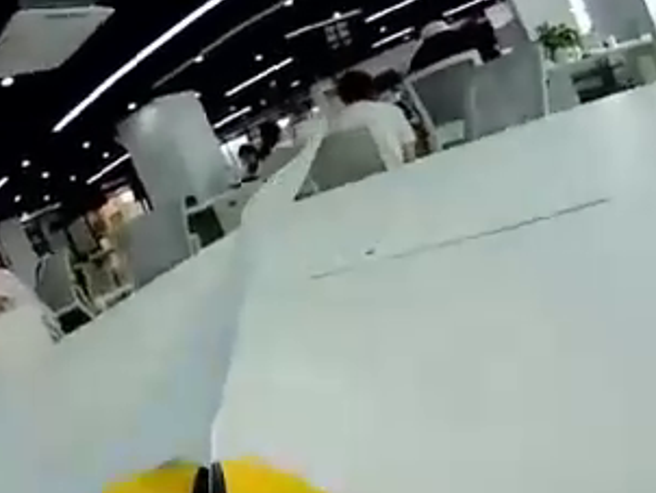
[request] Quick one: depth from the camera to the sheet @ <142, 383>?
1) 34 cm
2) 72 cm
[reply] 1
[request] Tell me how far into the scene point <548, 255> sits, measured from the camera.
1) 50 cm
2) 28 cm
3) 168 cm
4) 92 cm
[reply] 2
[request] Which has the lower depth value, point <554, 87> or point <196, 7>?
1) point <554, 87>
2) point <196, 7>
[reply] 1
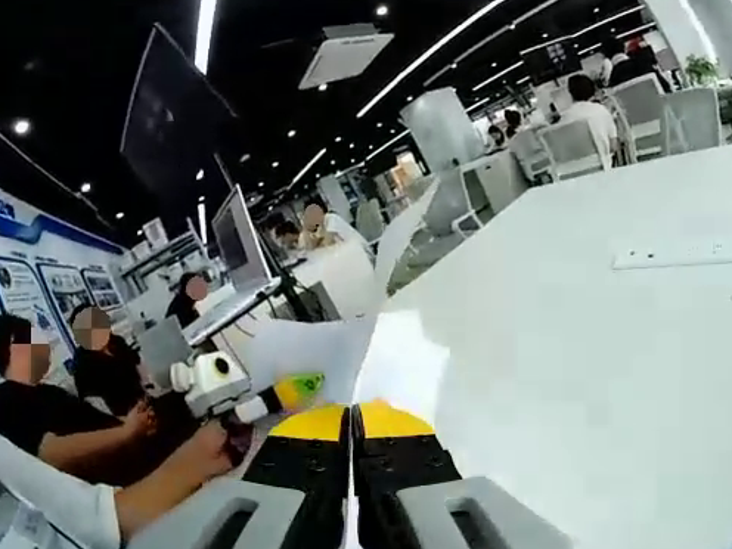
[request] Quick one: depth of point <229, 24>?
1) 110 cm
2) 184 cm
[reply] 2
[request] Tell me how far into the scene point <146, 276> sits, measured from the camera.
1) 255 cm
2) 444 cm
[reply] 2
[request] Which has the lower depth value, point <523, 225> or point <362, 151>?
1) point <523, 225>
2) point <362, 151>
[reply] 1
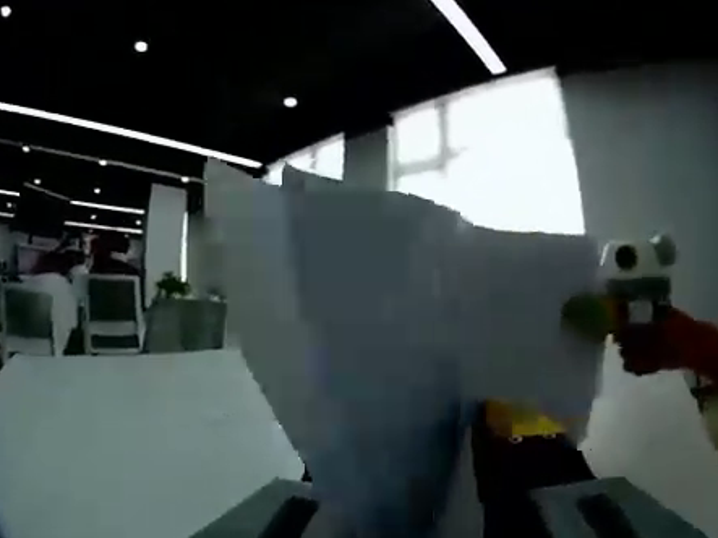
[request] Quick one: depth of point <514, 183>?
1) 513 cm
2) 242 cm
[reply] 2
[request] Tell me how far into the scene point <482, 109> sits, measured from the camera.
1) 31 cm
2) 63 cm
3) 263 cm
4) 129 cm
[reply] 3
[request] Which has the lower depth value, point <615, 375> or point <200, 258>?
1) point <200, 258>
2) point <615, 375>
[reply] 2
